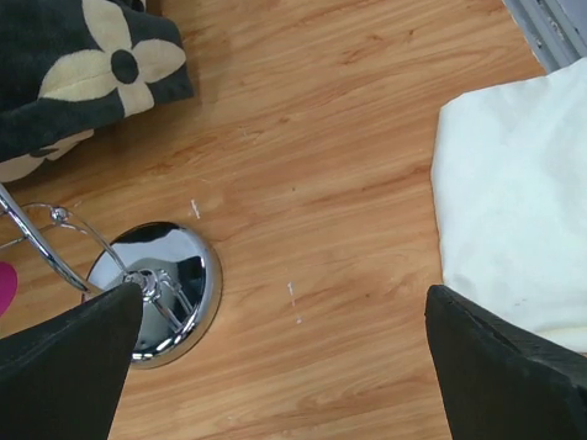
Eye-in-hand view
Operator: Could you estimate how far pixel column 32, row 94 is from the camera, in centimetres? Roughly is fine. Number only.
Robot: 43
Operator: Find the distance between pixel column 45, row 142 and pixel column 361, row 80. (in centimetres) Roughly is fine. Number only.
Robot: 32
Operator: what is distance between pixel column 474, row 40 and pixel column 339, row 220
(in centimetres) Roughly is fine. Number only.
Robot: 24
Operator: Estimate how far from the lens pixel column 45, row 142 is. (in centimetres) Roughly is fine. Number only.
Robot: 43
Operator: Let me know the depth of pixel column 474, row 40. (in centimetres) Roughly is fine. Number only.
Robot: 51
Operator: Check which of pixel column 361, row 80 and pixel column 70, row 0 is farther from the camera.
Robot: pixel column 361, row 80
